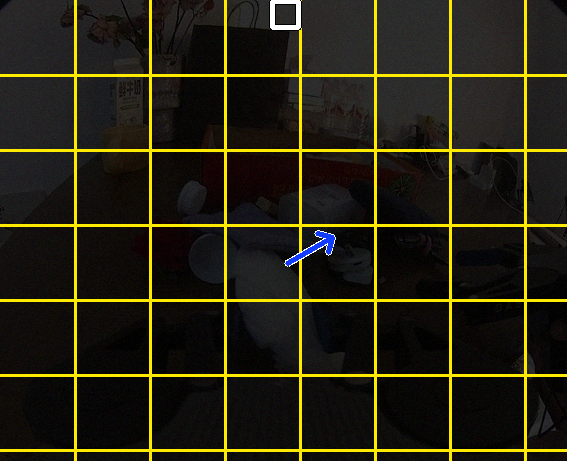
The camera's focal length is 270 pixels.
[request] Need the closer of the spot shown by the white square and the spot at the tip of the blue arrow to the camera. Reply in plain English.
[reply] I'd say the spot at the tip of the blue arrow.
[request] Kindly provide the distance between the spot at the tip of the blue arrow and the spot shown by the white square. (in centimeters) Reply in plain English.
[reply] They're about 74.2 cm apart.
